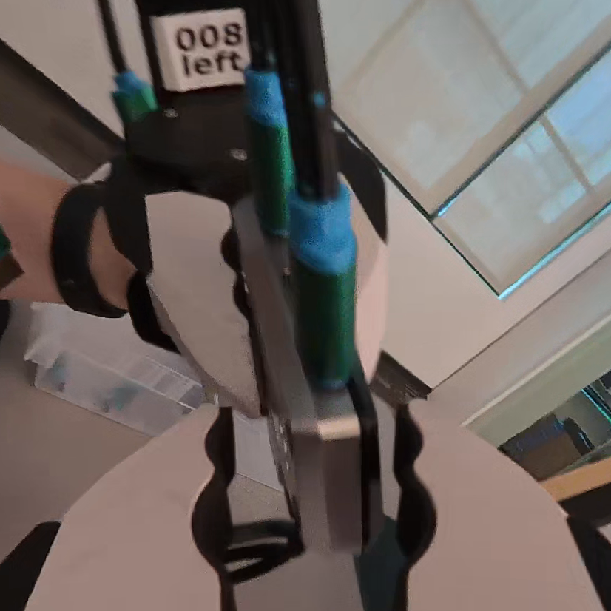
Prompt: How far into the scene is the surface at x=315, y=285, counting from the camera?
Response: 0.108 metres

Prompt: How far into the scene is the switch at x=326, y=487, counting from the camera?
Response: 0.114 metres

Prompt: How far into the scene is the surface at x=380, y=577, counting from the camera?
Response: 0.588 metres

Prompt: How far into the scene is the surface at x=220, y=35, counting from the camera?
Response: 0.240 metres

Prompt: How far into the scene is the surface at x=590, y=433, counting from the camera?
Response: 3.893 metres

